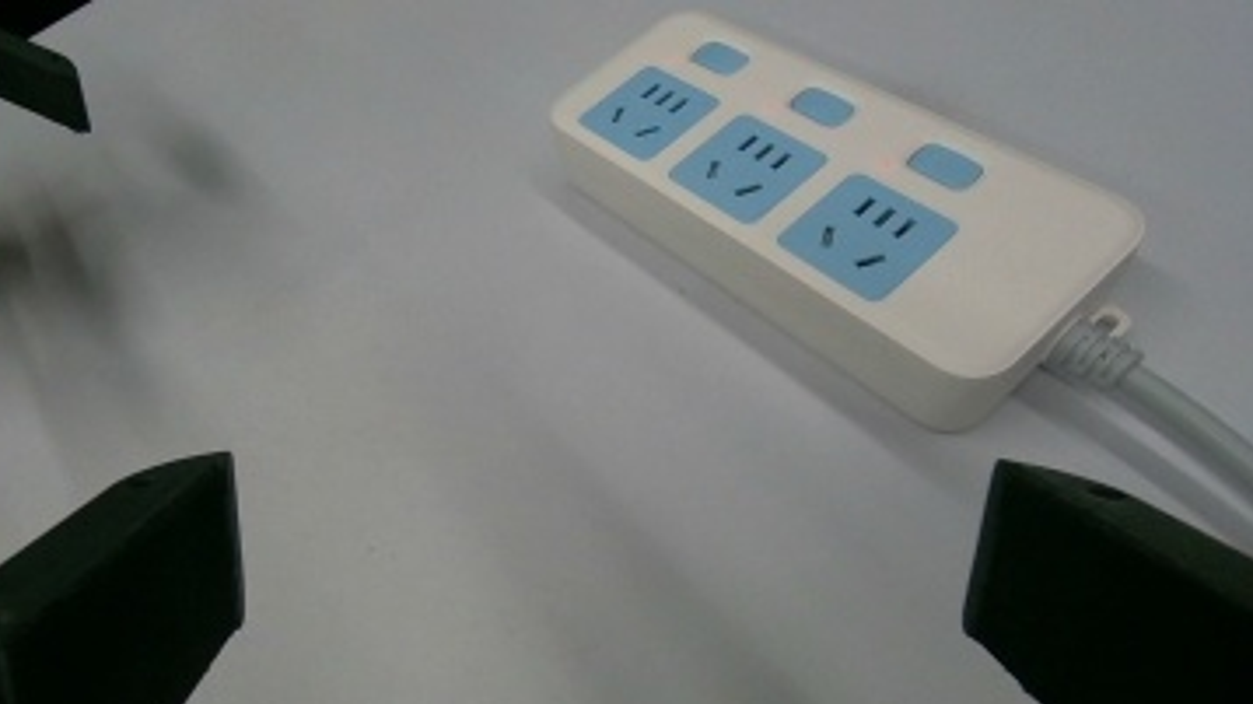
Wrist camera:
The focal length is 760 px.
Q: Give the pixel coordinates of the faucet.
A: There isn't a faucet in this view.
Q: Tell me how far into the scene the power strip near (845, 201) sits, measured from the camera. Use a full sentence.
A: The power strip near (845, 201) lies at roughly 0.206 m from the camera.
